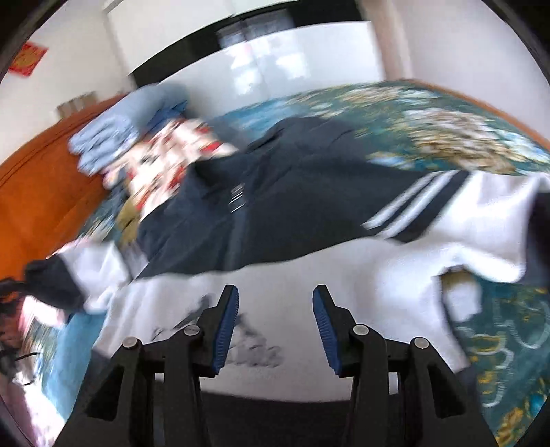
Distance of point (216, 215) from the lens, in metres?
About 0.285 m.
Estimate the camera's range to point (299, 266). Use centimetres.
About 19.1 cm.
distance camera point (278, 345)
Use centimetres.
About 14.6 cm.
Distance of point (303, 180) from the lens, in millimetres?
About 253 mm.
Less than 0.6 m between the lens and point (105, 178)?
No.
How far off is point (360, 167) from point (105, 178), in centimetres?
About 130.2 cm.
